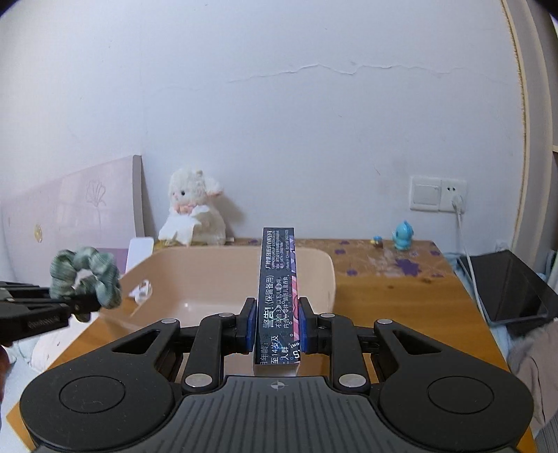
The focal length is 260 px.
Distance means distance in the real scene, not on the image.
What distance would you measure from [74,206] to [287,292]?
105.4cm

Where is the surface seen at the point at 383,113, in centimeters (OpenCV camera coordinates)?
(26.4, -32.8, 54.6)

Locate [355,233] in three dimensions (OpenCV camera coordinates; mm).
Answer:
(216, -35, 693)

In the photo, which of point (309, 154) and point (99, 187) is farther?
point (99, 187)

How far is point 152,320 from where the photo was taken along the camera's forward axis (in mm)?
396

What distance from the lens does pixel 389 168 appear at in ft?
1.971

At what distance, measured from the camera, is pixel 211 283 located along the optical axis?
0.447 metres

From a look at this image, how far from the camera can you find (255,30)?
511 millimetres

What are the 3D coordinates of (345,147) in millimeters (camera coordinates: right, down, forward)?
(171, -247, 606)

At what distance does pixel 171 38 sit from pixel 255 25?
26.3 cm

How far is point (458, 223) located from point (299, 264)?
0.529 meters

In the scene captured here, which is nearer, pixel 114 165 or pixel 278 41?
pixel 278 41

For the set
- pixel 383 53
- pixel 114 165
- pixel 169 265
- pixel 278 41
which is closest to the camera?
pixel 169 265

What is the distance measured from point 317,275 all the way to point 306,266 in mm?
26

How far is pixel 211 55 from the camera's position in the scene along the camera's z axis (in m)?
0.561

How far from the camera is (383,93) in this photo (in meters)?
0.524

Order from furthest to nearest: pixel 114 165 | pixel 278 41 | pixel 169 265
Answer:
pixel 114 165 → pixel 278 41 → pixel 169 265

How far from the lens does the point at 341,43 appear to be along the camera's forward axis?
490 millimetres

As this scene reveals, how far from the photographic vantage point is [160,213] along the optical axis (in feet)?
2.618

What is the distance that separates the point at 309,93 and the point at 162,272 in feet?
1.735

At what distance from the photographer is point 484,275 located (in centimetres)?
50.4

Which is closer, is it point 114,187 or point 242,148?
point 242,148

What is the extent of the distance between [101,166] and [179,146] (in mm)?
324
